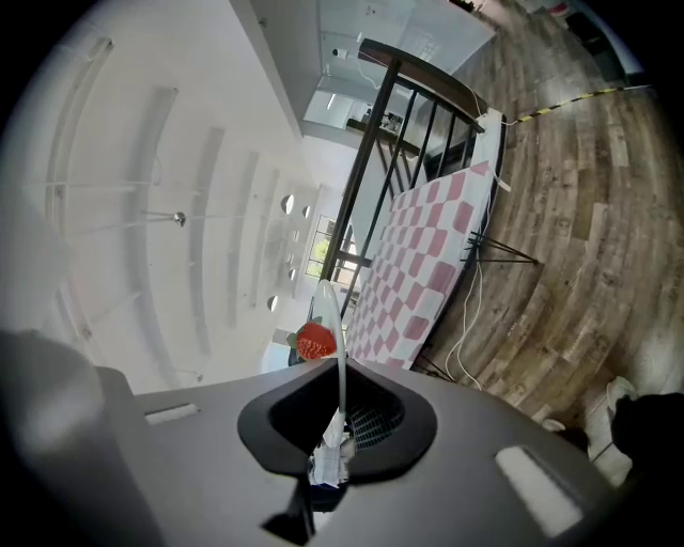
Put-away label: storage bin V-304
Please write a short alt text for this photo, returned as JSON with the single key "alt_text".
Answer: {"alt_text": "Tilted fisheye view of a bright room with a checkered tablecloth, a dark railing, a wood-look floor and a red strawberry-shaped object near a grey gripper."}
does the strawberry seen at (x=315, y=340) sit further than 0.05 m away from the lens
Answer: Yes.
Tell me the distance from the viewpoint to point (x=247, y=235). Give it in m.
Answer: 4.23 m.
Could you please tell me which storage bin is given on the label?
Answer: Bin V-304
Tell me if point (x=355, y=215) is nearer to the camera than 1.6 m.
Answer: No.
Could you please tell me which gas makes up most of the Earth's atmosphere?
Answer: Nitrogen makes up most of the Earth's atmosphere.
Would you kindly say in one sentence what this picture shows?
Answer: It shows a sideways wide-angle view past a grey gripper of a red strawberry-shaped object and a table with a pink and white checkered cloth in an indoor space.
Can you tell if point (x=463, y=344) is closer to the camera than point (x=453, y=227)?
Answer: No.
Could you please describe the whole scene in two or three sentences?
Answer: A tilted fisheye view shows a bright room with a white ceiling and a wood-look floor. A table with a pink and white checkered cloth stands beside a dark railing, and a red strawberry-shaped object is visible near the grey gripper in the foreground. Part of a person in dark clothing appears at the lower right edge.
